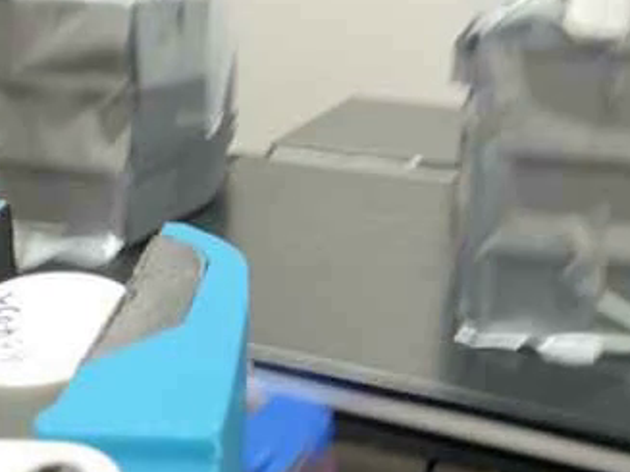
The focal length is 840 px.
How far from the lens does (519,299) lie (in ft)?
0.98

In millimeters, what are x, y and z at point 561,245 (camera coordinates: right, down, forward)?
(85, 3, 291)

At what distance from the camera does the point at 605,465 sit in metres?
0.25

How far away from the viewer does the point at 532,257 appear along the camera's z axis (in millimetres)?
293

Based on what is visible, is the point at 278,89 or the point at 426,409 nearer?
the point at 426,409

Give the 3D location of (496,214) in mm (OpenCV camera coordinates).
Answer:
(63, -7, 290)

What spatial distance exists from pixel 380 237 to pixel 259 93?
0.95 metres

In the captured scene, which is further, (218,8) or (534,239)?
(218,8)

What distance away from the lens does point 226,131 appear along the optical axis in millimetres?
454

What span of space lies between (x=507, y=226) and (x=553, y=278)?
0.03 m

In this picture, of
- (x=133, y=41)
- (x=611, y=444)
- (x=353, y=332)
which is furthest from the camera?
(x=133, y=41)

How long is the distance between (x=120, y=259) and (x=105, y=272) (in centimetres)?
1.1

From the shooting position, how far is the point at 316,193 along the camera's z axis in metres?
0.48

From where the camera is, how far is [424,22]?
1201 millimetres

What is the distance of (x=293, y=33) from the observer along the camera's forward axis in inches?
50.25

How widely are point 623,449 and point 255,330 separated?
0.428ft

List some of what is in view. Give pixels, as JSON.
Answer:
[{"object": "white cap", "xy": [16, 338]}, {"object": "bottle", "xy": [291, 440]}]

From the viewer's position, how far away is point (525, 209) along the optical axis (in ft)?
0.95
